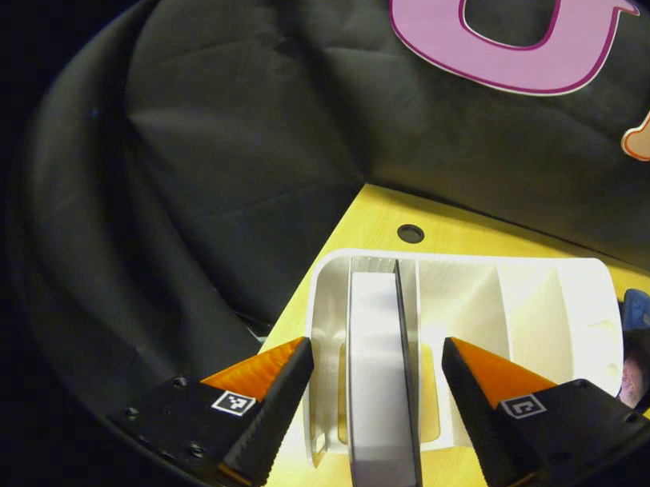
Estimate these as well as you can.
1. Distance from camera to the surface at [379, 61]: does it exceed 200 millimetres?
yes
2. Compute the norm of the vector from the surface at [430, 366] to the surface at [547, 371]. No need to be exact. Tell me briefly.
167 millimetres
3. Determine whether the surface at [343, 209] is positioned at a distance of less than 700 millimetres from the camera.
yes
4. What's the camera depth reading for the surface at [299, 349]? No need to be exact. Tell me briefly.
137 millimetres from the camera.
5. Order the surface at [445, 158] and the surface at [547, 371] by distance to the camera: which is closest? Tell me briefly.
Going with the surface at [547, 371].
